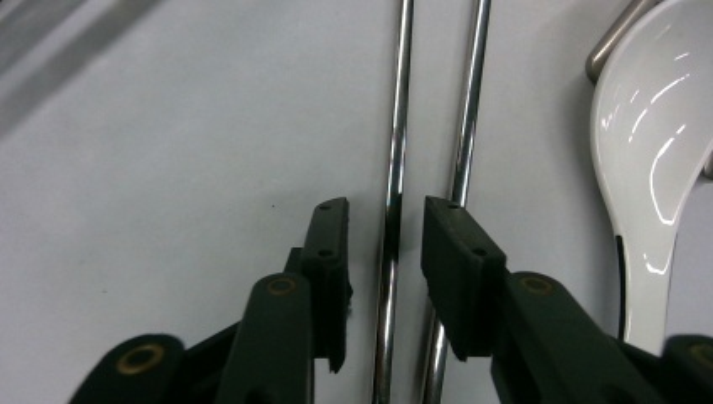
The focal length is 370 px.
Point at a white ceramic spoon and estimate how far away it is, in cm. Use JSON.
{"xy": [651, 110], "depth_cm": 10.6}
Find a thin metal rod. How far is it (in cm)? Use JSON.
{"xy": [394, 187], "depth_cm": 11.5}
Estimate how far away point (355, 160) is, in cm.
11.4
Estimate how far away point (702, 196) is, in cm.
12.3
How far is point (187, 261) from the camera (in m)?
0.113
